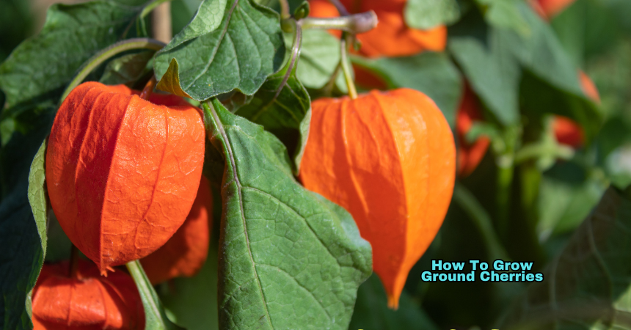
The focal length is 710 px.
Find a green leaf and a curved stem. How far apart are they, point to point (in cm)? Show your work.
Green leaf: pixel (39, 193), depth ≈ 17.4 cm
Curved stem: pixel (109, 55), depth ≈ 18.9 cm
Gap across the image ≈ 3.8 cm
Depth gap = 18.9 − 17.4 = 1.5 cm
Straight-line distance = √(gap across the image² + depth gap²) = √(3.8² + 1.5²) = 4.1 cm
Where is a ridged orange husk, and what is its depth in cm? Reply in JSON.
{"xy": [384, 172], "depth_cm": 18.7}
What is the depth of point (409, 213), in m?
0.19
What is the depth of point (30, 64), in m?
0.21
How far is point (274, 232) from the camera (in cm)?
17.8
